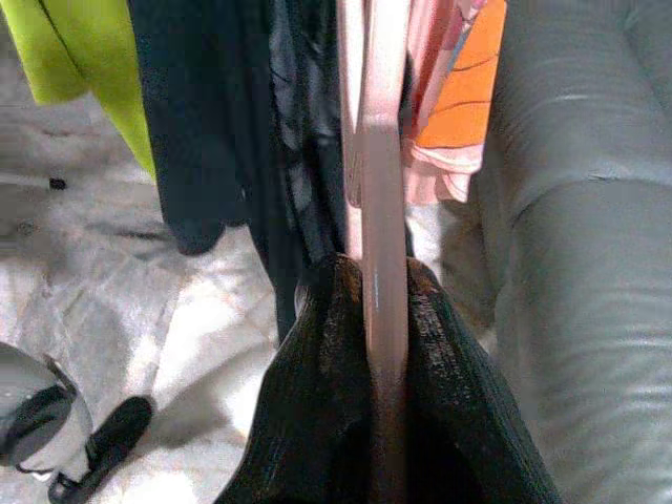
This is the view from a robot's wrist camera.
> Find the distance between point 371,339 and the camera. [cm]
6.5
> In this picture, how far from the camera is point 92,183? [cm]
101.8
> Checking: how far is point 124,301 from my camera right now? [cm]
86.6
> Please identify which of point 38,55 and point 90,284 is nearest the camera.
point 38,55
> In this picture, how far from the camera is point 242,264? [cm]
91.2
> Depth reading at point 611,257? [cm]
44.6
